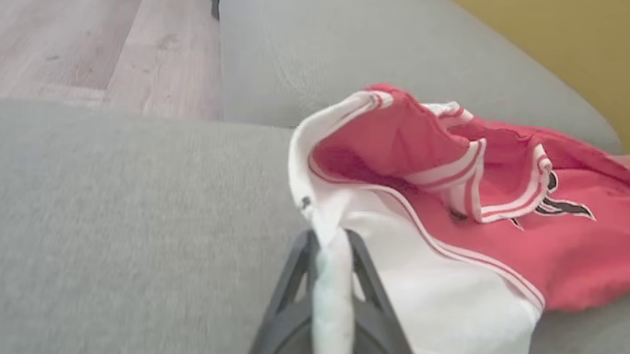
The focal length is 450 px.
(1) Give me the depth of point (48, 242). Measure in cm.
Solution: 21.1 cm
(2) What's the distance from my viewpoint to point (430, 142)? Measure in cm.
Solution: 19.0 cm
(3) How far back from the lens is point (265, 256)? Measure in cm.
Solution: 22.9 cm
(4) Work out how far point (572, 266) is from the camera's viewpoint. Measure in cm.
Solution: 24.1 cm
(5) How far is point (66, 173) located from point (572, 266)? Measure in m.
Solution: 0.290 m
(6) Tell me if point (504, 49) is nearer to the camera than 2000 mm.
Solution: Yes
